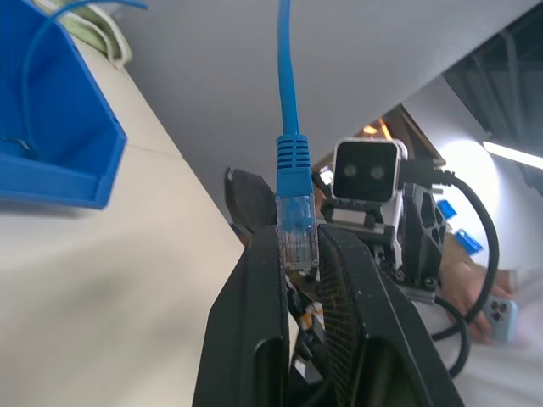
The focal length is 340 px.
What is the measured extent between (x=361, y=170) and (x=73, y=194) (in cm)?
21.9

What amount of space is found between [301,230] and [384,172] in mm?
129

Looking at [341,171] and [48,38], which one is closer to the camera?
[341,171]

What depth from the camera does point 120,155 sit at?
0.296m

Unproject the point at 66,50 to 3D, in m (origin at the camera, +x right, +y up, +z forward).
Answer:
(-0.189, 0.145, 0.307)

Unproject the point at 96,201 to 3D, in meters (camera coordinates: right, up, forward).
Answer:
(-0.148, 0.004, 0.284)

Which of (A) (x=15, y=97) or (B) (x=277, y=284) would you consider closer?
(B) (x=277, y=284)

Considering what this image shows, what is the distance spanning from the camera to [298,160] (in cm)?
10.5

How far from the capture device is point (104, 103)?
0.982 feet

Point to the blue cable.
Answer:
(296, 228)

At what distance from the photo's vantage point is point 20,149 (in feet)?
0.966

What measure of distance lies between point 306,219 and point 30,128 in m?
0.326

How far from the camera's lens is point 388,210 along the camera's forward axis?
0.219 m

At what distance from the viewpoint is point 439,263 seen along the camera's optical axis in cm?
22.3

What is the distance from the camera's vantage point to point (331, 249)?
8.2 cm

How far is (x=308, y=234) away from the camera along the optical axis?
9.8cm

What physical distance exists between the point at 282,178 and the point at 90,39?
0.674 metres

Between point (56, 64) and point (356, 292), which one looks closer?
point (356, 292)
